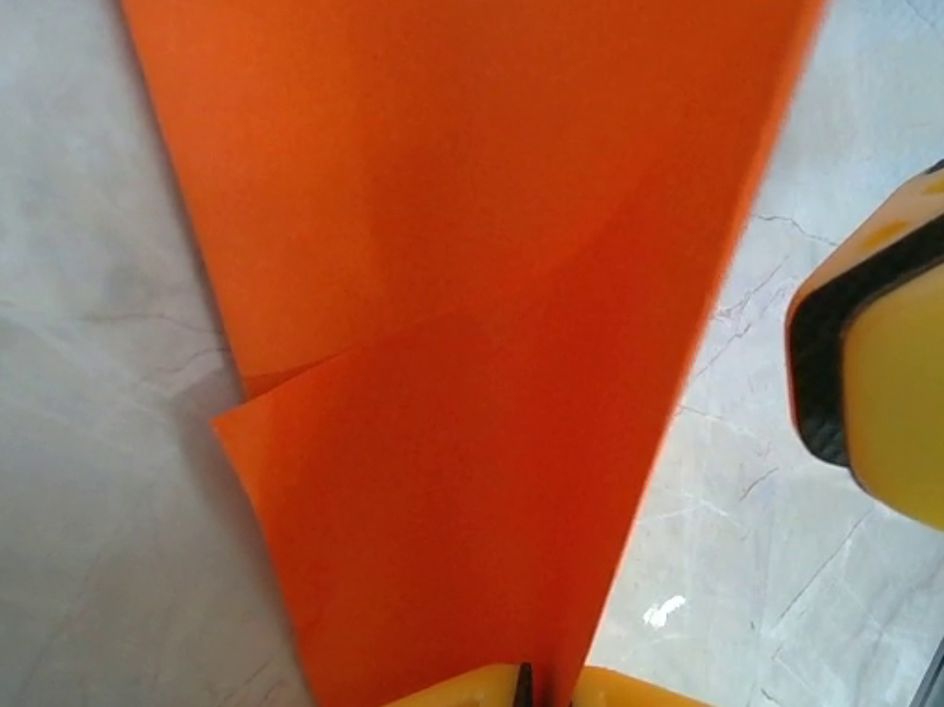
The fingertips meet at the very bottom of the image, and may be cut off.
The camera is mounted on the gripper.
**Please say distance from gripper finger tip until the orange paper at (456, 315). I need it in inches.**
The orange paper at (456, 315) sits 2.0 inches from the gripper's fingertips.

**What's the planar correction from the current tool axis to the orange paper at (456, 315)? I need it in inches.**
To line the gripper up with the orange paper at (456, 315) in its own frame, it should move 0.4 inches to the left and 1.8 inches up.

